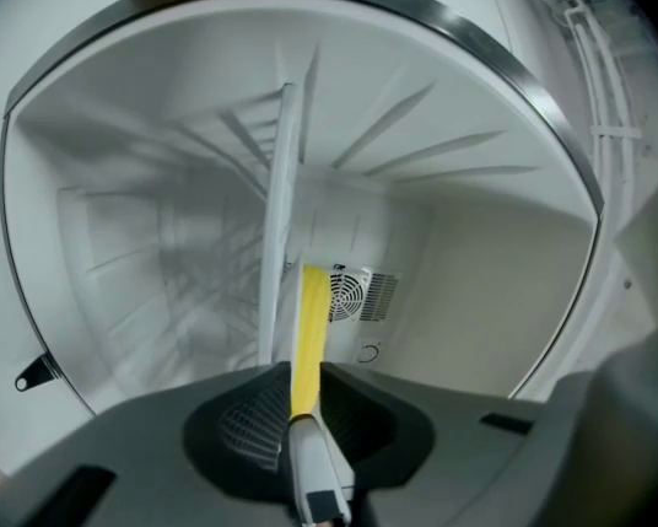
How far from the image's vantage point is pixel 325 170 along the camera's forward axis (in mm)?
214

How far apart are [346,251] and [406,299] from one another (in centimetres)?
13.9

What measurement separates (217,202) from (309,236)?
0.133m

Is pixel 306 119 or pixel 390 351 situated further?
pixel 390 351

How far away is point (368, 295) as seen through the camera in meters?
0.294

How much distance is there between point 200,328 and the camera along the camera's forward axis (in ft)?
0.878

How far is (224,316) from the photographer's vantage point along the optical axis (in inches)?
10.57

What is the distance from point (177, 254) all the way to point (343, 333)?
0.295m

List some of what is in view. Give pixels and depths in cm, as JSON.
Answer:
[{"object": "thin yellow strip", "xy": [309, 326], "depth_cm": 15.8}]

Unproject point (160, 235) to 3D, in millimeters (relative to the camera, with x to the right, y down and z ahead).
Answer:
(-212, -39, 180)

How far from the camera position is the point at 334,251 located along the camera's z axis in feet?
0.864

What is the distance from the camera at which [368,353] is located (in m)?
0.337

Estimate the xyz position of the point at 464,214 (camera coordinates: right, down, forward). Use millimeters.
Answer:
(175, -64, 210)

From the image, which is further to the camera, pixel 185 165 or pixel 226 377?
pixel 185 165

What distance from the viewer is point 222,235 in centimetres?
22.9

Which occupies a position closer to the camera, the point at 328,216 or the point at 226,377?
the point at 226,377

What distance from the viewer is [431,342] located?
0.244 m

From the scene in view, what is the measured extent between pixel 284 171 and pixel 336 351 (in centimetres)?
32.9
